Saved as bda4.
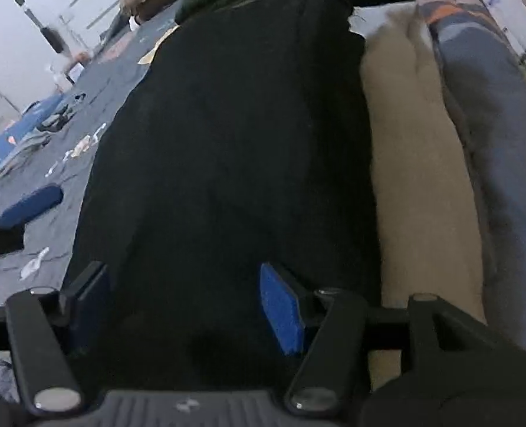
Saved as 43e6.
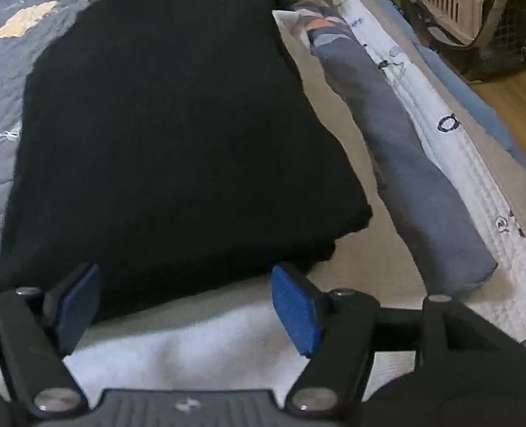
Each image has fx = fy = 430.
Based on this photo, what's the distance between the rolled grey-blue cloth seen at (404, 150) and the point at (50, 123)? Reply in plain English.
It comes to 27.5 cm.
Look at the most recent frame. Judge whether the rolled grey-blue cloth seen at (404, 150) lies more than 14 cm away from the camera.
yes
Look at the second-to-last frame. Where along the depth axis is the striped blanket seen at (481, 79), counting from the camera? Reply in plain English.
That's 28.7 cm.
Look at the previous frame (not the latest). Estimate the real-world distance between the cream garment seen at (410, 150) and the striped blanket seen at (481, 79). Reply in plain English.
Estimated: 11.1 cm.
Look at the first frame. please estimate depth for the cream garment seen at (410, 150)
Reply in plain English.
Roughly 23.8 cm from the viewpoint.
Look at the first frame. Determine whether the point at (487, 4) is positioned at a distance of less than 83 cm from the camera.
yes
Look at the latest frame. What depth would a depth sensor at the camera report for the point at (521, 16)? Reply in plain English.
It's roughly 92.2 cm from the lens.
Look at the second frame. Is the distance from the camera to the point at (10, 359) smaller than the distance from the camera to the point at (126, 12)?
yes
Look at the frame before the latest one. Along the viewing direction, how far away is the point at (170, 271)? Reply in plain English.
Close to 19.8 cm.
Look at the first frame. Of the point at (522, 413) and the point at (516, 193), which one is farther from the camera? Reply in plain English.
The point at (516, 193) is further.
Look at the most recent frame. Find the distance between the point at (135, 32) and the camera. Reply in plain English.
33.4 cm, roughly.
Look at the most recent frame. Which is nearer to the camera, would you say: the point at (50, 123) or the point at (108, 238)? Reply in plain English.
The point at (108, 238) is in front.
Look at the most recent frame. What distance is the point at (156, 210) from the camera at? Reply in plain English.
23.1 cm from the camera.
